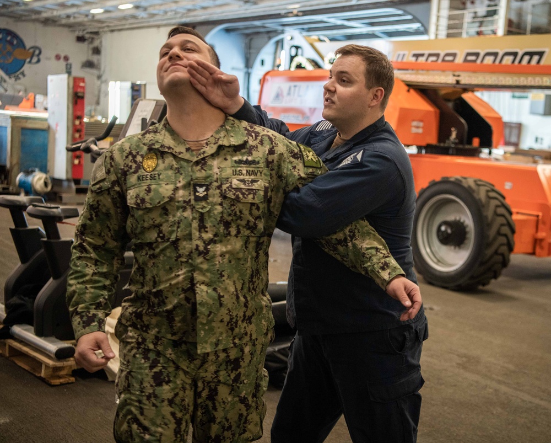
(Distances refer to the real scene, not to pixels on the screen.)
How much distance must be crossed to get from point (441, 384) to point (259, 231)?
2550mm

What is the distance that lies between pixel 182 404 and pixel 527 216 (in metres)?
5.32

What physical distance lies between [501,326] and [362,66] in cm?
369

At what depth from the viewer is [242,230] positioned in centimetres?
167

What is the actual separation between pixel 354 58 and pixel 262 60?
1955 cm

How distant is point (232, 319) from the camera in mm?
1639

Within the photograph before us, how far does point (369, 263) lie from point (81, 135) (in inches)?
393

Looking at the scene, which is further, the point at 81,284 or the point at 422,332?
the point at 422,332

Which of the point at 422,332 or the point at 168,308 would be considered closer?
the point at 168,308

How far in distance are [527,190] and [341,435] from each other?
401cm

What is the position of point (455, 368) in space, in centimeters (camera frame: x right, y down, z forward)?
(117, 95, 409)

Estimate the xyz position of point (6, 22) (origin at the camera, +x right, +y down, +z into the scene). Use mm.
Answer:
(-10086, -7454, 23641)

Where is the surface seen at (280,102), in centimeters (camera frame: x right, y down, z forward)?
(7, -156, 826)

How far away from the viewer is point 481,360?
4262mm

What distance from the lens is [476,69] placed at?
21.6 feet

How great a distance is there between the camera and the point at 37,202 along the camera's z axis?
12.8 ft

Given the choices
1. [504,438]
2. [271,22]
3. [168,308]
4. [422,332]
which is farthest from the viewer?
[271,22]

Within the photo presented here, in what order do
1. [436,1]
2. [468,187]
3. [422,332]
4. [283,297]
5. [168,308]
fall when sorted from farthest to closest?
[436,1], [468,187], [283,297], [422,332], [168,308]

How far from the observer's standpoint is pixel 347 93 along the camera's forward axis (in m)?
1.95

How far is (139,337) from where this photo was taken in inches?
64.3

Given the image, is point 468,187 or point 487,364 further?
point 468,187

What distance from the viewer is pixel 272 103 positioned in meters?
8.44

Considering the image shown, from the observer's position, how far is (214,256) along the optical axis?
1.62 m
